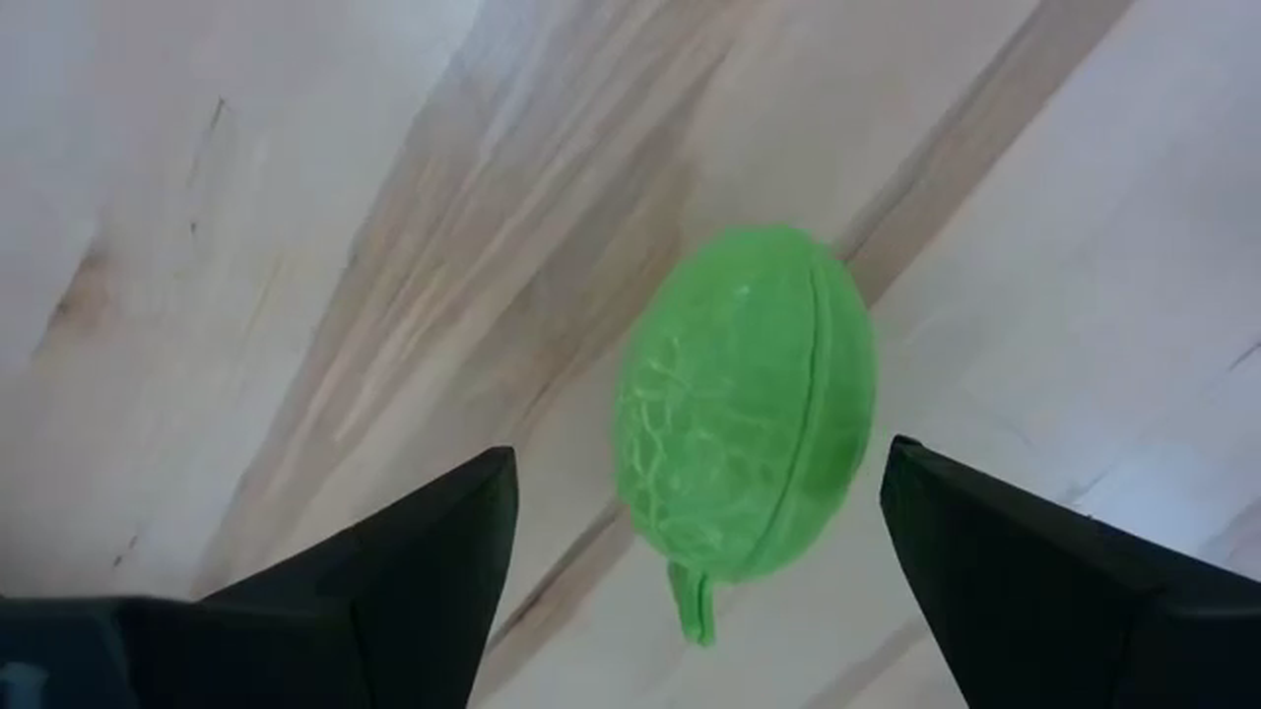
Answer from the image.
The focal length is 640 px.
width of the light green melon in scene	5.8 cm
